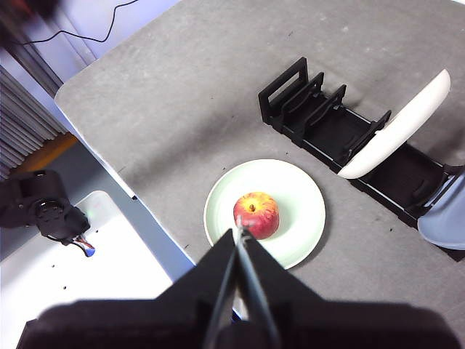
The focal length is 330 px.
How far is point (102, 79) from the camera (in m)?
0.805
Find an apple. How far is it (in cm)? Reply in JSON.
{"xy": [257, 210], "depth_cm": 50.2}
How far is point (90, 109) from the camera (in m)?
0.761
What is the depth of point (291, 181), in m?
0.575
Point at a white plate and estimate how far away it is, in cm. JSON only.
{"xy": [278, 178], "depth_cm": 58.4}
